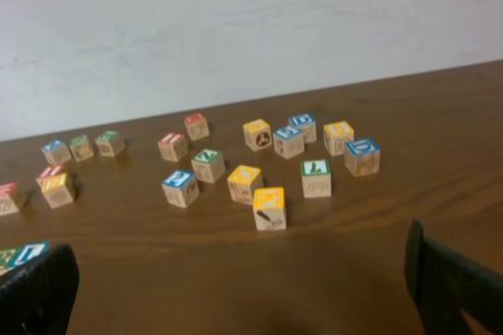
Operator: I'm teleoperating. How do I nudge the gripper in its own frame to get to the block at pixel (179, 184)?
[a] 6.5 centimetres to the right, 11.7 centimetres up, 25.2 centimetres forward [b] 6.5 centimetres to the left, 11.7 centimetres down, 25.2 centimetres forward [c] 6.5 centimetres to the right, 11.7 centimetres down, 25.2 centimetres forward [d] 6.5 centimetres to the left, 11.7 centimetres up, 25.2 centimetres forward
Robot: [b]
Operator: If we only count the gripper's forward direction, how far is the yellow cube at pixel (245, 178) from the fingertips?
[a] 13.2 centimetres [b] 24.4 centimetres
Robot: [b]
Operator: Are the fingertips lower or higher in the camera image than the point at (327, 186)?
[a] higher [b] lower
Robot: [b]
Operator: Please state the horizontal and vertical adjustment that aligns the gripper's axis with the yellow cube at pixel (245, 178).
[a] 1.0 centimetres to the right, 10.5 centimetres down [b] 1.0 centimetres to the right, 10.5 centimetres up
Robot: [a]
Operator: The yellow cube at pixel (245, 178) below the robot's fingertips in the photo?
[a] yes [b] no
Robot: [b]
